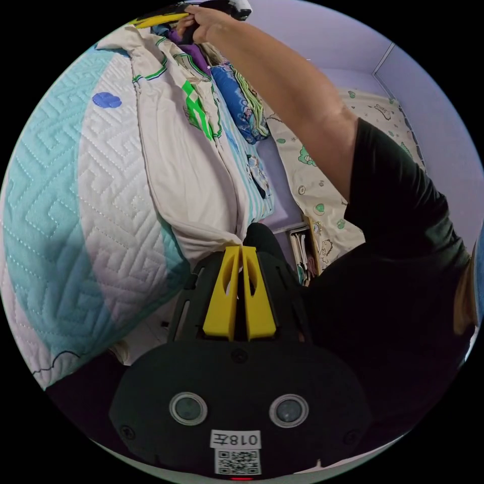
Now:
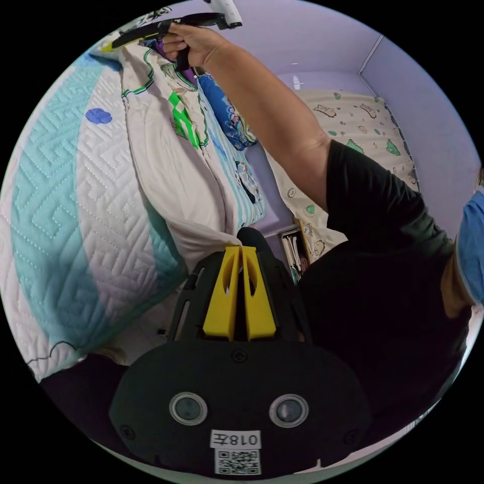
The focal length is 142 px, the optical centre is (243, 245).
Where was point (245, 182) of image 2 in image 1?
[256, 176]
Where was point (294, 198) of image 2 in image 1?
[304, 196]
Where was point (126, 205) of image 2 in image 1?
[135, 199]
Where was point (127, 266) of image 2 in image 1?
[135, 266]
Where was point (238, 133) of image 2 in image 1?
[251, 127]
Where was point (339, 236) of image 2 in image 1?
[349, 236]
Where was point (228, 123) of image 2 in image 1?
[241, 116]
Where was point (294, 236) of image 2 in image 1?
[303, 234]
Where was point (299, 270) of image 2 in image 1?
[305, 269]
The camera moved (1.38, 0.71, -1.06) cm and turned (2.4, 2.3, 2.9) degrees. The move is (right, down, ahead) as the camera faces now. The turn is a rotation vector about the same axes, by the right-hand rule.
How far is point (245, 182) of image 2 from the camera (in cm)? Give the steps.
Same point in image 1: (256, 176)
Lens distortion: too large to triangulate
Depth: about 89.5 cm
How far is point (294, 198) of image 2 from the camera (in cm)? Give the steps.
Same point in image 1: (304, 196)
Lens distortion: too large to triangulate
Depth: about 116.9 cm
